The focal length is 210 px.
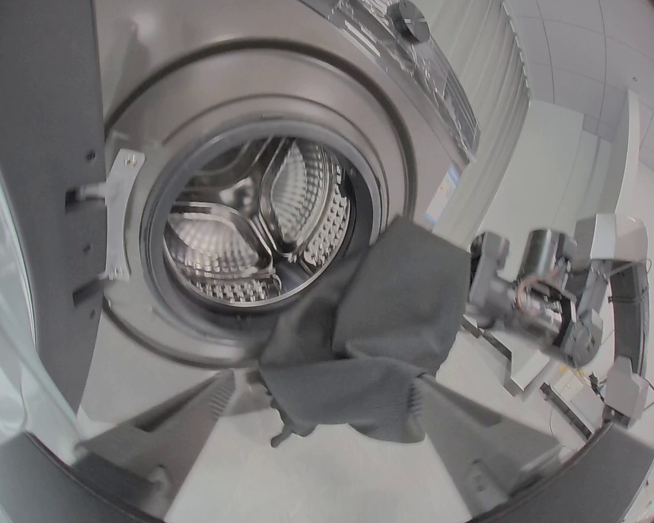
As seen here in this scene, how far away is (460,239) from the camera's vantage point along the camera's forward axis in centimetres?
190.8

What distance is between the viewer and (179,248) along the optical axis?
1.392 ft

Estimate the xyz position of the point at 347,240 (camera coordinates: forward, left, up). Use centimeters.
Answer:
(38.3, -3.7, 3.8)

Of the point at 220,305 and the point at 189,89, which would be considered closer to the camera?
the point at 189,89

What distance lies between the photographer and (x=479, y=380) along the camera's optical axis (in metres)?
1.16

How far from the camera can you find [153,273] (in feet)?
0.59

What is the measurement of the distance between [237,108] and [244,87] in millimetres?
19

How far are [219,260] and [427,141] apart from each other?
0.51 m

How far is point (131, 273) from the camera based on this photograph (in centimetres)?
16.6

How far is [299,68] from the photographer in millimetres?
155

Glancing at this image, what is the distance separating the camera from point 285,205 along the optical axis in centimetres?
53.9

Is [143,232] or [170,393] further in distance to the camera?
[170,393]

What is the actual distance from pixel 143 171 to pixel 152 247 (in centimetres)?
7.3

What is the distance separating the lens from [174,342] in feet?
0.77

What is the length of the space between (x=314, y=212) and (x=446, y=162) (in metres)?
0.37

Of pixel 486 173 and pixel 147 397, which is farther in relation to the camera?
pixel 486 173

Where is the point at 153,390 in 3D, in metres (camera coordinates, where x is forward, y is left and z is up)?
(0.242, 0.275, -0.209)
